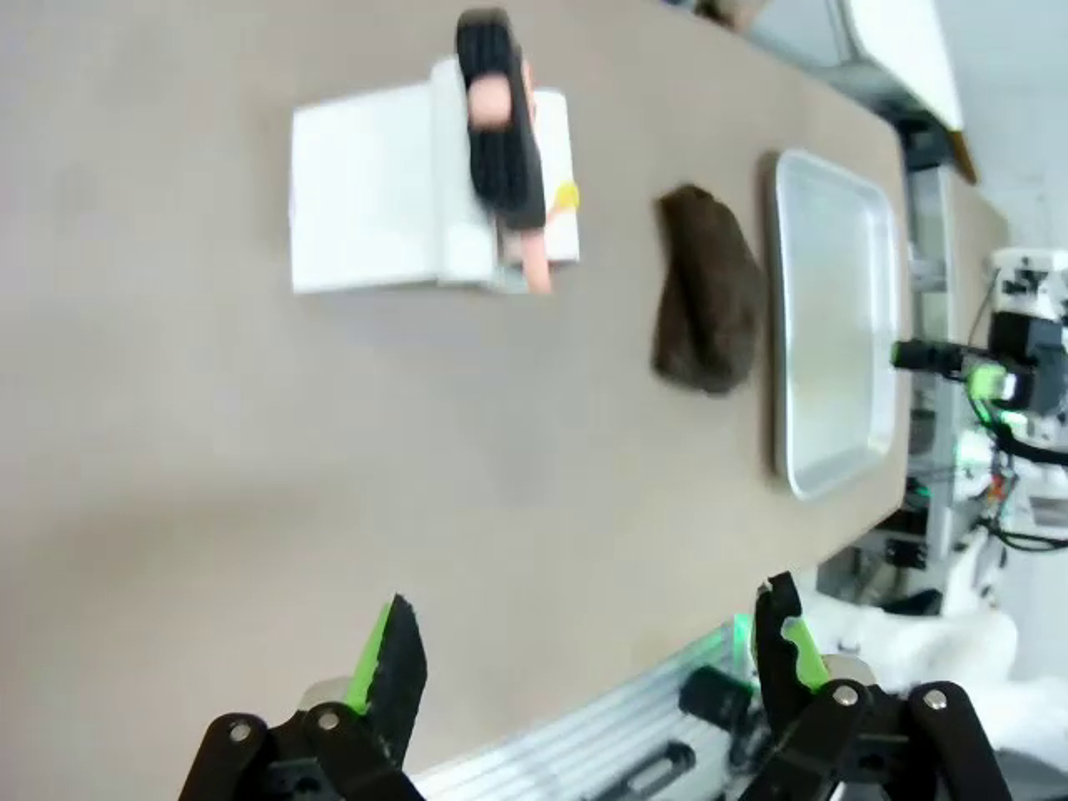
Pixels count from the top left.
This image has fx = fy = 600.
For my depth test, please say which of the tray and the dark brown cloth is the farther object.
The tray

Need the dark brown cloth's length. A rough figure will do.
16 centimeters

